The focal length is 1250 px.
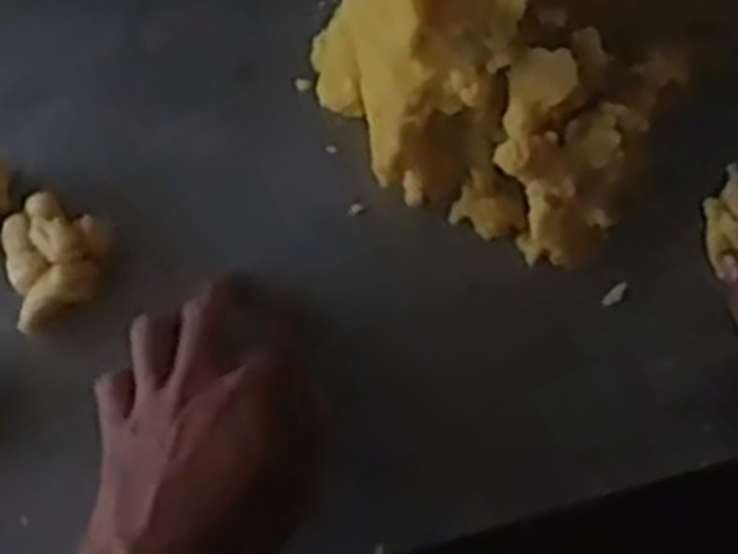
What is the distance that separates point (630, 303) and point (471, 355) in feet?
0.260

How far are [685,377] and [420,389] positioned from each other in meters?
0.124

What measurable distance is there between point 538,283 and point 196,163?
181 mm

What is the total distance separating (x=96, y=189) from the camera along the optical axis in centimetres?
62.8

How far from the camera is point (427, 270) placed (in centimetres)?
60.5

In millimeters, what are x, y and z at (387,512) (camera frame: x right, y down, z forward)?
(8, 104, 564)

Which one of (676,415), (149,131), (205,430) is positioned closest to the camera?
(205,430)

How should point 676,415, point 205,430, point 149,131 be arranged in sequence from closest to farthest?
point 205,430 → point 676,415 → point 149,131

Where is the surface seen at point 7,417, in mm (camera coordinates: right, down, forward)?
(-162, 62, 573)

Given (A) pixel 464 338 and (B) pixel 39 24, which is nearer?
(A) pixel 464 338

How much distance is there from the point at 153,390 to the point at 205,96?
187mm

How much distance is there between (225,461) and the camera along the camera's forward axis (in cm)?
49.5

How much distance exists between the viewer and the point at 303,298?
59.6 centimetres

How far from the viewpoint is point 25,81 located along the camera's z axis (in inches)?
25.91

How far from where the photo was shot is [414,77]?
575 mm

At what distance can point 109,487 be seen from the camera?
19.36 inches

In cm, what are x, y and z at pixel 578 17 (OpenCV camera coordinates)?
(9.7, -12.0, 56.8)

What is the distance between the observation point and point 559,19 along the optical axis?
565 millimetres

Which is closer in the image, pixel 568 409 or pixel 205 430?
pixel 205 430

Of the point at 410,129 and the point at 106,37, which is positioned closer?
the point at 410,129

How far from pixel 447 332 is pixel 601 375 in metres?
0.075

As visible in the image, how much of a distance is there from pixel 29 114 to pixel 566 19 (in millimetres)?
282

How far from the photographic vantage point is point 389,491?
568mm
